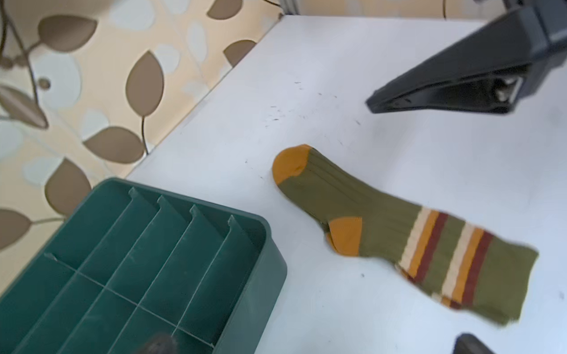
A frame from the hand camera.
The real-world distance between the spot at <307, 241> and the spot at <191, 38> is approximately 498 millimeters.
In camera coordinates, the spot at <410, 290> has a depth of 297 millimeters.
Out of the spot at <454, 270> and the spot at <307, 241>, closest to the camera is the spot at <454, 270>.
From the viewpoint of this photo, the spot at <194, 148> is 578 millimeters away.
